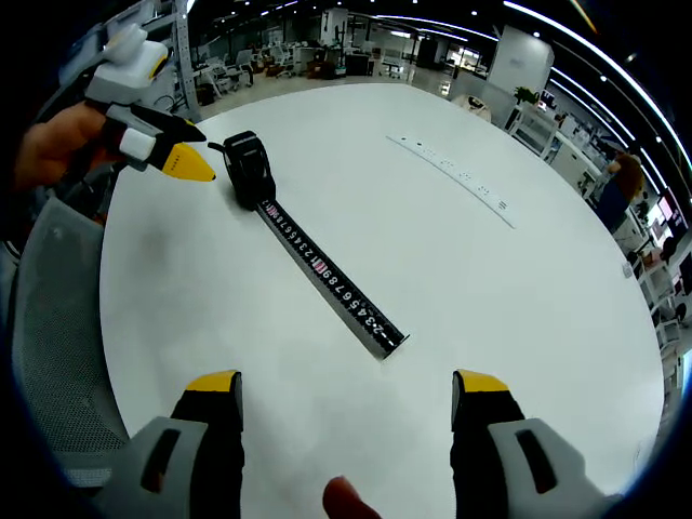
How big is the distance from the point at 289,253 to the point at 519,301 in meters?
0.28

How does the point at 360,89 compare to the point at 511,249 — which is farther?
the point at 360,89

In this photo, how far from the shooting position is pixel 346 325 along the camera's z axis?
0.20 meters

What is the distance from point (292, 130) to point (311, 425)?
0.48 meters

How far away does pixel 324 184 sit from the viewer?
0.30 meters

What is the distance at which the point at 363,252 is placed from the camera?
0.790 feet

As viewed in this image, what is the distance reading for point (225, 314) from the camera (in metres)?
0.19

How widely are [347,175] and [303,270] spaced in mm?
169

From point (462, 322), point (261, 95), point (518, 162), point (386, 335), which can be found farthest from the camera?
point (261, 95)

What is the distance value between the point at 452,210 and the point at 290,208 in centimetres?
22.0

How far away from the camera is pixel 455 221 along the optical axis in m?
0.28

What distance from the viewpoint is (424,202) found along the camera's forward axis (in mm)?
295

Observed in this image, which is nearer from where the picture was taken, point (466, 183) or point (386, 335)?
point (386, 335)

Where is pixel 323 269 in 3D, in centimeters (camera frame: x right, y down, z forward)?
(-2.4, 0.3, 21.1)

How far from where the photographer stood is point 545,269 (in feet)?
0.84

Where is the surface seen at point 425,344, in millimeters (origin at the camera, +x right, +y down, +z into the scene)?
(69, 71, 192)

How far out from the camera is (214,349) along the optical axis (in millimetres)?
171

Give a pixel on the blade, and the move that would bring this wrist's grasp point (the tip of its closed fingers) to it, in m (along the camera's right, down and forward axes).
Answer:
(329, 281), offset (-0.023, -0.048, 0.080)
